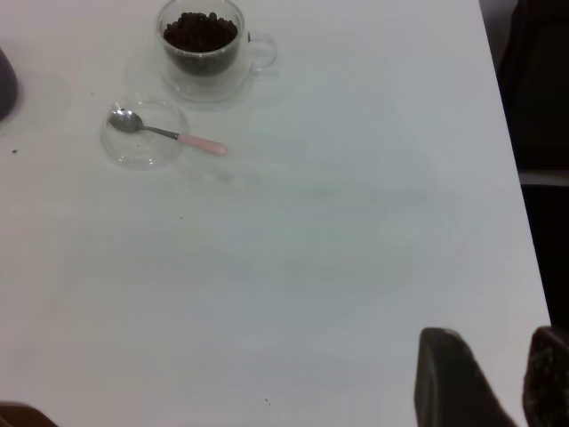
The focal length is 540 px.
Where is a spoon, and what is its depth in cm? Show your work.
Pixel: (123, 119)
Opposite edges: (110, 115), (226, 154)
Apparent size = sqrt((226 - 110)**2 + (154 - 115)**2) = 122 px
Physical size ~ 12.6 cm
Distance from the camera = focal length * physical size / apparent size = 540 * 12.6 / 122 = 55.8 cm
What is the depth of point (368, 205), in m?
0.53
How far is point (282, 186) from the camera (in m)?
0.54
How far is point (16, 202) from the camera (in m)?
0.51
